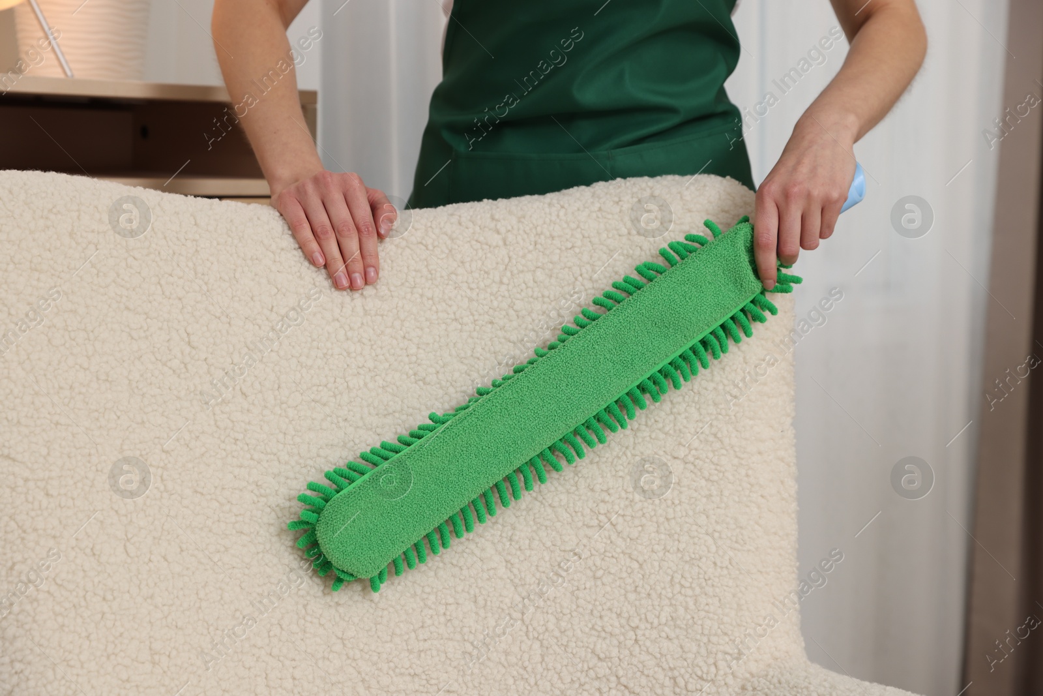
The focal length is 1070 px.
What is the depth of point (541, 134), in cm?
110.9
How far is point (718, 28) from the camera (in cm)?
112.0
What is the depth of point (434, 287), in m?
0.973
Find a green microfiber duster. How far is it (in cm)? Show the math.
Position in the image: (540, 409)
Endpoints: (314, 563), (752, 263)
Span in pixels = sqrt((752 - 314)**2 + (563 - 263)**2) = 531 px
Physical span ~ 46.0 cm
Depth = focal length * physical span / span in pixels = 1070 * 46.0 / 531 = 92.7 cm
